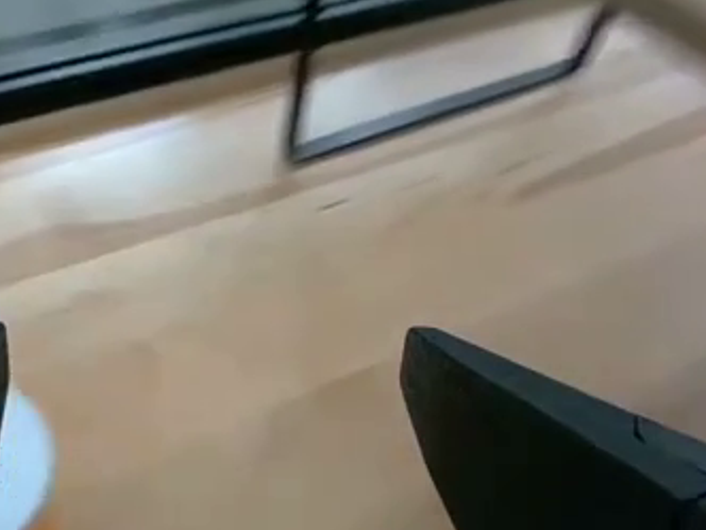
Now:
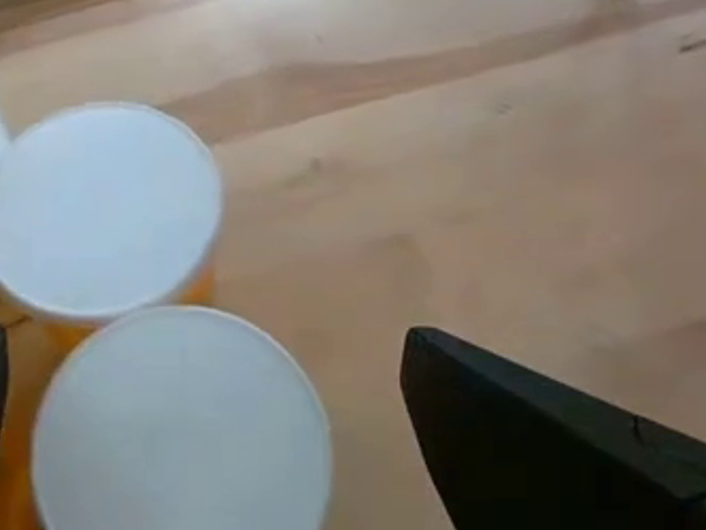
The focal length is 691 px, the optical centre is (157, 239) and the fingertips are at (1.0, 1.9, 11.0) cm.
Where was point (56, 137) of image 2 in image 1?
out of view
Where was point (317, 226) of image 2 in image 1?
[82, 338]
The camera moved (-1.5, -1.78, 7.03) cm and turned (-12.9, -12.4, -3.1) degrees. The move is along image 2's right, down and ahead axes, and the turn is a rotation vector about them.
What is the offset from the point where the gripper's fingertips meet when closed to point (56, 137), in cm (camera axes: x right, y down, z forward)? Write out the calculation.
Match in image 1: out of view, so can't triangulate
Estimated depth ~ 12.7 cm
Right of the camera = (x - centre x) * depth / focal length = (56 - 157) * 12.7 / 691 = -1.9 cm
Down from the camera = (y - centre y) * depth / focal length = (137 - 239) * 12.7 / 691 = -1.9 cm
From the fingertips = (right, down, depth) - fingertips = (-1.9, -1.9, 12.7) - (1.0, 1.9, 11.0) = (-2.9, -3.8, 1.7) cm
If I closed now, would that point be between the fingertips? no
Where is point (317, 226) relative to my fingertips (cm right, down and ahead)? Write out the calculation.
Match in image 1: (82, 338)
Lens distortion: small
Corrected for the turn = (82, 338) rotated by (12.9, 12.4, 3.1) degrees = (232, 181)
Parallax in x = 232 - 317 = -85 px
Pixels from centre = 232 - 157 = 75 px
Depth = (focal length * move right - pixels from centre * move ahead) / parallax = (691 * (-1.5) - 75 * 7.03) / (-85) = (-1036.5 - 527.25) / (-85) = -1563.75 / (-85) = 18.4 cm
Right of the camera = (x - centre x) * depth / focal length = (317 - 157) * 18.4 / 691 = 4.3 cm
Down from the camera = (y - centre y) * depth / focal length = (226 - 239) * 18.4 / 691 = -0.3 cm
From the fingertips = (right, down, depth) - fingertips = (4.3, -0.3, 18.4) - (1.0, 1.9, 11.0) = (3.3, -2.2, 7.4) cm
If I closed now, would that point be between the fingertips? no
